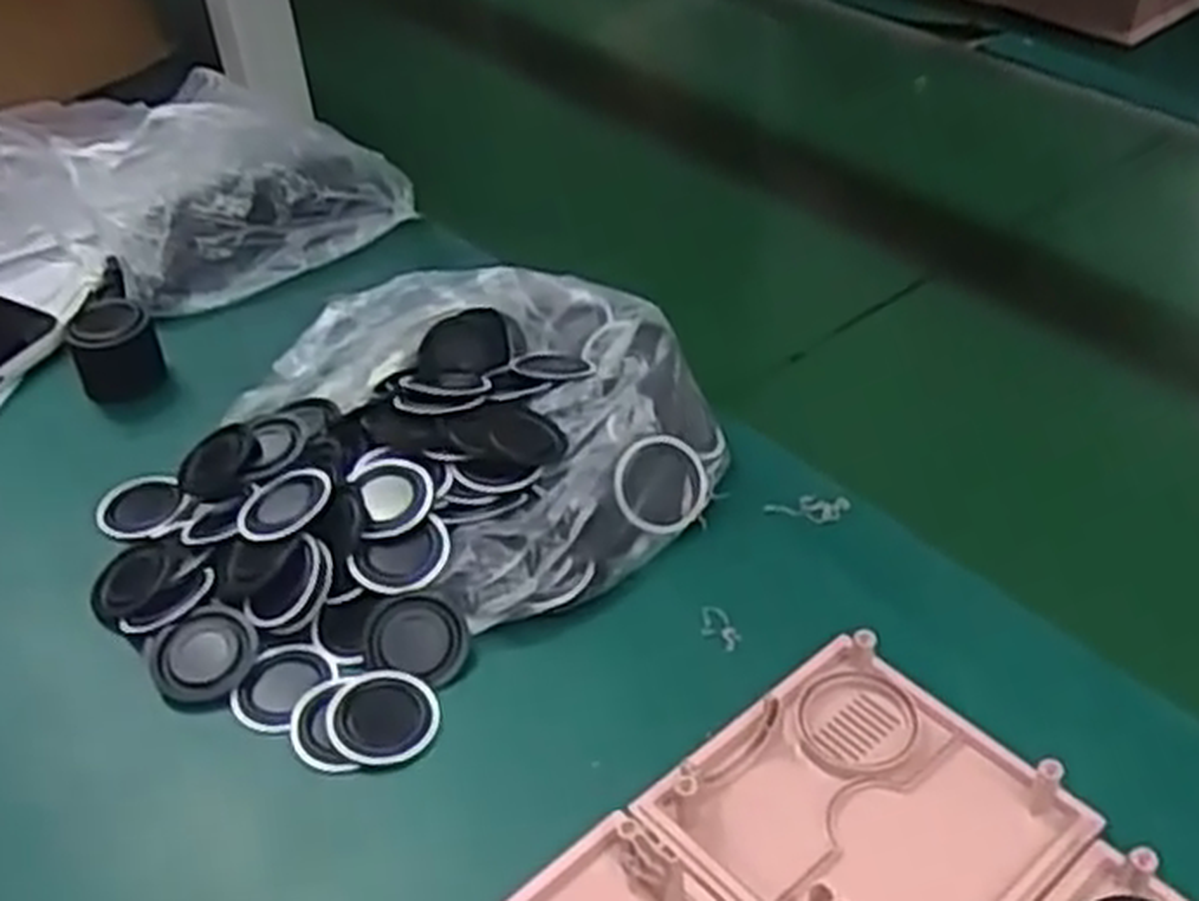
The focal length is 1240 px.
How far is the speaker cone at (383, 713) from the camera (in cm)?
44.4
